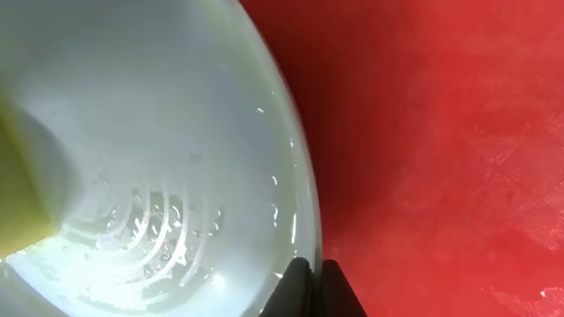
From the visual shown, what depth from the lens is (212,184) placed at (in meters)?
0.117

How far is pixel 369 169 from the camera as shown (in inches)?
3.95

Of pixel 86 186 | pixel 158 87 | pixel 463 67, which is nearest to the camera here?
pixel 463 67

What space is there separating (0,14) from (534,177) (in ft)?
0.524

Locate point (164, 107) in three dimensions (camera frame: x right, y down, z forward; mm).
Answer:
(-34, -15, 113)

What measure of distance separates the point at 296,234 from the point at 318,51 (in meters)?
0.053

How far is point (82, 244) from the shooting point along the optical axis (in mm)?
144

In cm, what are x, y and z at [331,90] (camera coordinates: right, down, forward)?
(1.3, -1.7, 9.7)

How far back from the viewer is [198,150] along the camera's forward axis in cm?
11.4

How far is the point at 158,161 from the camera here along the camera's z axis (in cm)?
12.0

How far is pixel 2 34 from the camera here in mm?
125

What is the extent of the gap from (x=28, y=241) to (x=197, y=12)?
110 mm

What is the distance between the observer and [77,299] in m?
0.157

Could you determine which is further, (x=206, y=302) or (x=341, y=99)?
(x=206, y=302)

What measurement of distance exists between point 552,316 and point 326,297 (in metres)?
0.067

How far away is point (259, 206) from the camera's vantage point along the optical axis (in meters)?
0.114

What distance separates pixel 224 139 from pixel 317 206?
3.2cm

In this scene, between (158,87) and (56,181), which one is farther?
(56,181)

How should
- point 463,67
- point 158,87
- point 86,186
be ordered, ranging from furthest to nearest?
point 86,186, point 158,87, point 463,67

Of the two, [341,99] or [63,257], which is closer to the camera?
[341,99]

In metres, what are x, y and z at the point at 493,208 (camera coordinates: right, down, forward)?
(0.053, 0.012, 0.091)

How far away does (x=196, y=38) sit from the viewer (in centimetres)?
10.2

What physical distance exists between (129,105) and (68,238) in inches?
2.46
